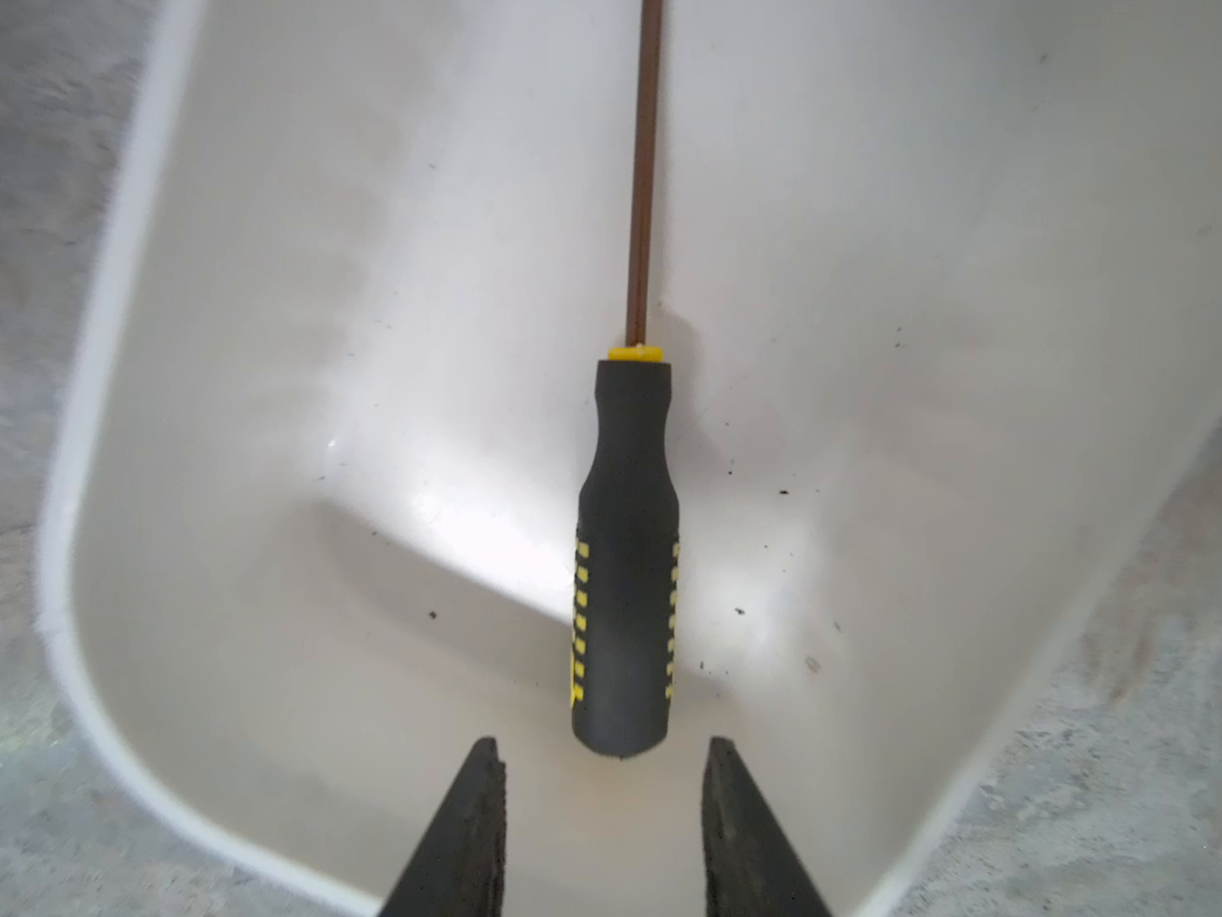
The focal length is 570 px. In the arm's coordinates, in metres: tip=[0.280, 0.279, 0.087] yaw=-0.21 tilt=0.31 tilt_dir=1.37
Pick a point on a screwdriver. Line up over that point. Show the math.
Screwdriver: at (628, 549)
Where the gripper would land: (630, 628)
Error right in the image ≈ -0.001 m
Error up in the image ≈ 0.018 m
Image right, in the arm's axes = (cos(yaw), sin(yaw)) = (cos(-0.21), sin(-0.21)) = (0.978, -0.208)
Image up, in the arm's axes = (-sin(yaw), cos(yaw)) = (0.208, 0.978)
Move = error right · image right + error up · image up = -0.001 · (0.978, -0.208) + 0.018 · (0.208, 0.978) = (0.003, 0.018) m
Target = tip + move = (0.280, 0.279) + (0.003, 0.018) = (0.283, 0.297) m
Distance to move = √(0.003² + 0.018²) = 0.018 m
Already lined up (within 0.02 m)? 0.018 < 0.02, so yes
